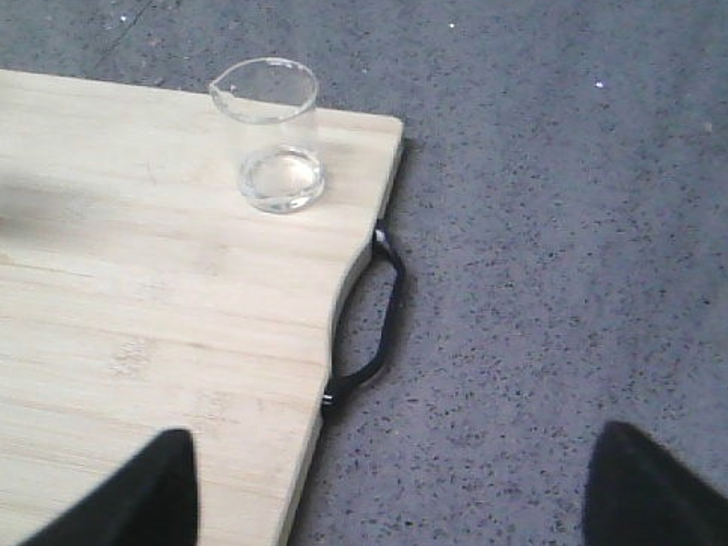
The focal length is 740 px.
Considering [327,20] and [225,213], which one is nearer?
[225,213]

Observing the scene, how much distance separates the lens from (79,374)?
12.27 inches

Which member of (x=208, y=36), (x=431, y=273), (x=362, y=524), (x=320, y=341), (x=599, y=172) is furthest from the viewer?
(x=208, y=36)

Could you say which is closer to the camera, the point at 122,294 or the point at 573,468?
the point at 573,468

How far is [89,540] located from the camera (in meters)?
0.088

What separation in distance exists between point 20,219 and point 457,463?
0.244 m

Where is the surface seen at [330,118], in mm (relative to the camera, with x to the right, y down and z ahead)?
(-19, -89, 427)

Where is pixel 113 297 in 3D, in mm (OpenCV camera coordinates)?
(-112, 11, 339)

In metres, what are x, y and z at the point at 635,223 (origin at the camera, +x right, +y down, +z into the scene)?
(0.145, -0.026, 0.387)

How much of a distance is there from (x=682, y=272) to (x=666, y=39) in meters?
0.222

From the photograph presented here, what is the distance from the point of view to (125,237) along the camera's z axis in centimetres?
36.6

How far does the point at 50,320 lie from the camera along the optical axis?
33.1 cm

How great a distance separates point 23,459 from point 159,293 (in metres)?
0.088

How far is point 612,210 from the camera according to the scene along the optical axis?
395mm

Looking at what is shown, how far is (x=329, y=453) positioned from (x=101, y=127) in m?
0.238

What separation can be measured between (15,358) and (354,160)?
0.189 meters

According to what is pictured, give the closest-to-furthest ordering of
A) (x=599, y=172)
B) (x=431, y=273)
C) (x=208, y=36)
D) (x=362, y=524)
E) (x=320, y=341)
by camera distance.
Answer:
(x=362, y=524), (x=320, y=341), (x=431, y=273), (x=599, y=172), (x=208, y=36)

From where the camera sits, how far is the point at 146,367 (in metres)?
0.313

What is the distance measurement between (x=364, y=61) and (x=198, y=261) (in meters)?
0.213

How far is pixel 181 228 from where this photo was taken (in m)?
0.369

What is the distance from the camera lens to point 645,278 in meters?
0.362

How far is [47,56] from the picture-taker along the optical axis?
1.661 ft

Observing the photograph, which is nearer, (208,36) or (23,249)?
(23,249)
